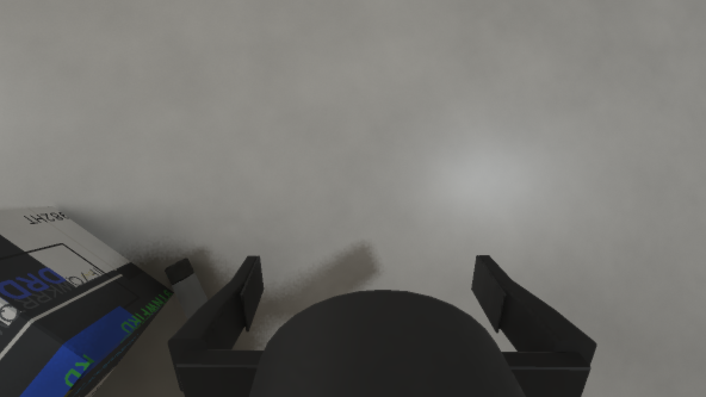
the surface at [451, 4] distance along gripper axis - 122 mm
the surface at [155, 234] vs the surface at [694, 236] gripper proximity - The surface at [155, 234]
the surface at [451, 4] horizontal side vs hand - Right
